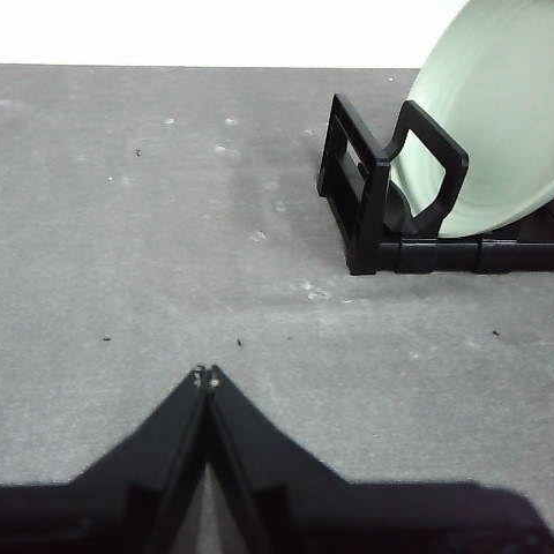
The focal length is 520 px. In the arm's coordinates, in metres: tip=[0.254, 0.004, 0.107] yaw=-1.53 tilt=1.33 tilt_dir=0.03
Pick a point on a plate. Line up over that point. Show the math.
Plate: at (491, 81)
Where the gripper would land: below the image
Offset right in the image ≈ 0.198 m
Offset up in the image ≈ 0.284 m
Image right, in the arm's axes = (cos(yaw), sin(yaw)) = (cos(-1.53), sin(-1.53)) = (0.041, -0.999)
Image up, in the arm's axes = (-sin(yaw), cos(yaw)) = (0.999, 0.041)
Move = offset right × image right + offset up × image up = 0.198 × (0.041, -0.999) + 0.284 × (0.999, 0.041) = (0.292, -0.186) m
New position = tip + move = (0.254, 0.004) + (0.292, -0.186) = (0.546, -0.182) m
Length of the move = √(0.292² + (-0.186)²) = 0.346 m
Lined up before the move (within 0.02 m)? 0.346 ≥ 0.02, so no
